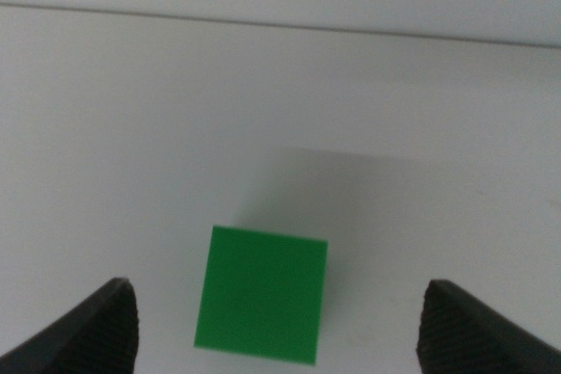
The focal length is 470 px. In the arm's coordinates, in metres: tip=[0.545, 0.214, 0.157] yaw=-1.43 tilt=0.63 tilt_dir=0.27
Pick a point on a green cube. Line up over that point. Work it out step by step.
Green cube: at (260, 294)
Spot straight below the gripper: (287, 313)
Offset right in the image ≈ -0.012 m
Offset up in the image ≈ 0.007 m
Image right, in the arm's axes = (cos(yaw), sin(yaw)) = (cos(-1.43), sin(-1.43)) = (0.140, -0.990)
Image up, in the arm's axes = (-sin(yaw), cos(yaw)) = (0.990, 0.140)
Move = offset right * image right + offset up * image up = -0.012 * (0.140, -0.990) + 0.007 * (0.990, 0.140) = (0.005, 0.013) m
New position = tip + move = (0.545, 0.214) + (0.005, 0.013) = (0.550, 0.227) m
Length of the move = sqrt(0.005^2 + 0.013^2) = 0.014 m
Lined up already (within 0.02 m)? 0.014 < 0.02, so yes
